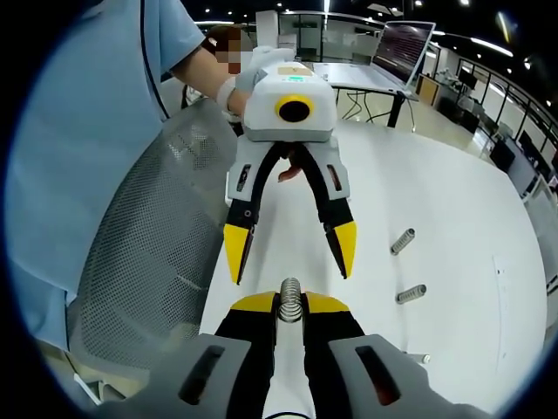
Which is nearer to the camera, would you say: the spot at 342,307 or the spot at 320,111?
the spot at 342,307

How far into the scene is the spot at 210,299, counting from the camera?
around 0.217 m

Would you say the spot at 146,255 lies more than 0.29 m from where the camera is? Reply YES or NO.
NO

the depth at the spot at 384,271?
around 0.230 m

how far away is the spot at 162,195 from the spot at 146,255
around 0.085 m

